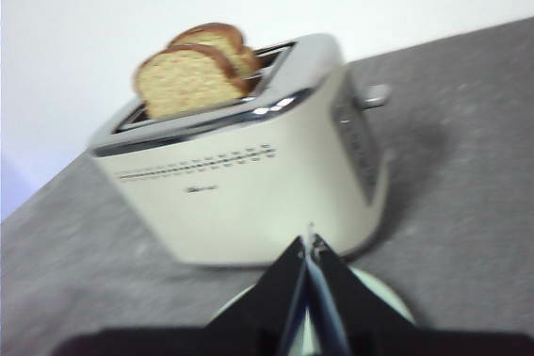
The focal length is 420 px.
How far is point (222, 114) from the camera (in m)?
0.330
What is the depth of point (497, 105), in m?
0.524
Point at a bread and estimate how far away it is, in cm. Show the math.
Position in the image: (184, 81)
Opposite edges: (181, 45), (197, 107)
Size in the image = √((197 - 181)² + (107 - 45)²) = 64 px
True size ≈ 5.2 cm
Distance from the camera = focal length · true size / size in the image = 420 · 5.2 / 64 = 34.1 cm
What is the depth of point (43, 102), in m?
1.007
